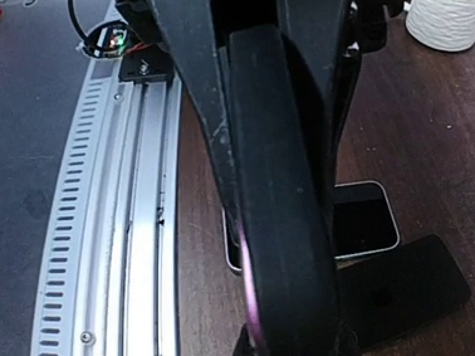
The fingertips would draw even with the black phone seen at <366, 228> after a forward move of 227 mm.
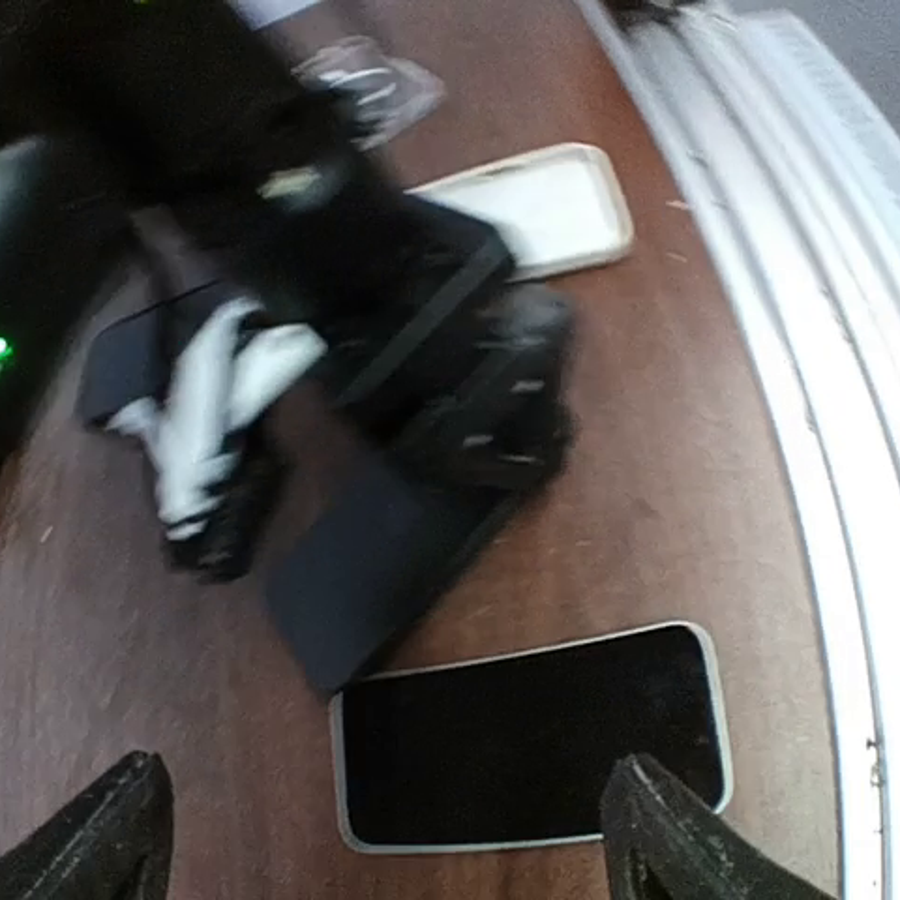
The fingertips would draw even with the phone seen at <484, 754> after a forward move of 86 mm.
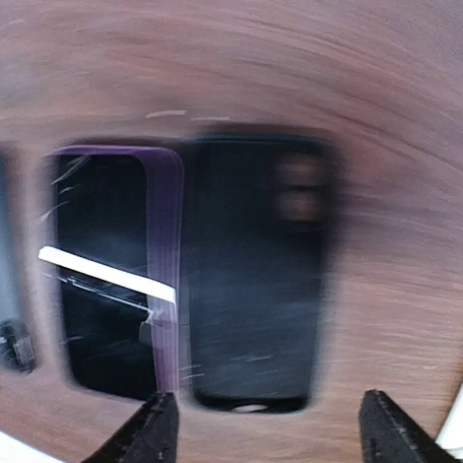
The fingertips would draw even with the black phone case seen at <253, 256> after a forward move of 86 mm.
